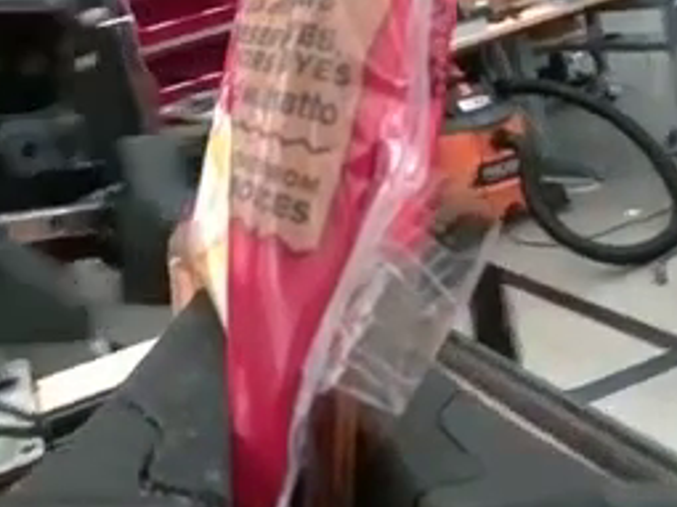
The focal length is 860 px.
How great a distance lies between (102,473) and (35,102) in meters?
0.26

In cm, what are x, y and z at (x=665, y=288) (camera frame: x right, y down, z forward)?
(87.0, 8.4, 259.3)

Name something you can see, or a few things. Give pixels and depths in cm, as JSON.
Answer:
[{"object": "bag", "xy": [333, 62], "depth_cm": 7.5}]

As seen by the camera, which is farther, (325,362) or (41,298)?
(41,298)

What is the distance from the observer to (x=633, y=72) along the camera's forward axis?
3772 millimetres

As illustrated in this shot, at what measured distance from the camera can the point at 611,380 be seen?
7.271ft

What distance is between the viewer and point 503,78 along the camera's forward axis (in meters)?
3.44

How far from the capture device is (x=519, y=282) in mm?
2832

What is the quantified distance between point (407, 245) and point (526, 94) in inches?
135.38

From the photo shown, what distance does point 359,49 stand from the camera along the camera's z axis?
0.07 metres

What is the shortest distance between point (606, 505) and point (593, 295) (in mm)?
2697

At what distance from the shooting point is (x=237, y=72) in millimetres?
83

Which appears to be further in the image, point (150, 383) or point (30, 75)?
point (30, 75)

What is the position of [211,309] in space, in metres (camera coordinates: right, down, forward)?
(-0.014, 0.006, 0.096)

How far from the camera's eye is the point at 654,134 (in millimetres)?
3243

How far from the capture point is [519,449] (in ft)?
0.23

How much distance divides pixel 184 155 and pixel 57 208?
0.162 ft
